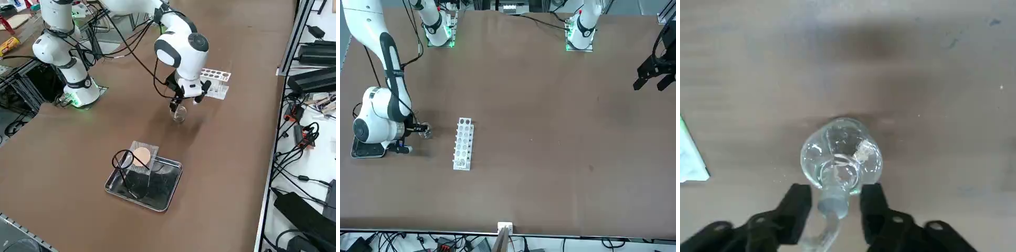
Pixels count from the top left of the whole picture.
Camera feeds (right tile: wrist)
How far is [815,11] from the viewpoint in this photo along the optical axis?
0.565ft

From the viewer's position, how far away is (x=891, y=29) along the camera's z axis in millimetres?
174

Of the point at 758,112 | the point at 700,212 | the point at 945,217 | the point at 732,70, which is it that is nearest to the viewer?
the point at 732,70

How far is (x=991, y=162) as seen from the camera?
0.227 m

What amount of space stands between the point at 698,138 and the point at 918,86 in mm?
264

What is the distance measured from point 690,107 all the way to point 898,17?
239 millimetres

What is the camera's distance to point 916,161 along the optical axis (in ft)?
0.773

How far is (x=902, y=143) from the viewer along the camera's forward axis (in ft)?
0.741

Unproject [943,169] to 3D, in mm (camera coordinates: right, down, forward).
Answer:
(111, 48, 237)

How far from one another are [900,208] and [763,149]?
19.4cm

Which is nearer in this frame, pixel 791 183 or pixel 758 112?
pixel 758 112

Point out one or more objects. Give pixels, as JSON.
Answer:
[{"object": "glass burner", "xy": [841, 154]}]

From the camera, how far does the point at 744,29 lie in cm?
18.4

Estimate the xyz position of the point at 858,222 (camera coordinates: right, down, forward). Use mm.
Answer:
(13, 138, 294)

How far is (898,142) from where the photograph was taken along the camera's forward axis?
0.739 feet

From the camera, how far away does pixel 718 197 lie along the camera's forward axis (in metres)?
0.297

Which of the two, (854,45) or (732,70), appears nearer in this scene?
(854,45)

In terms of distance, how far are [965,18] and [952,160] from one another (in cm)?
14.4
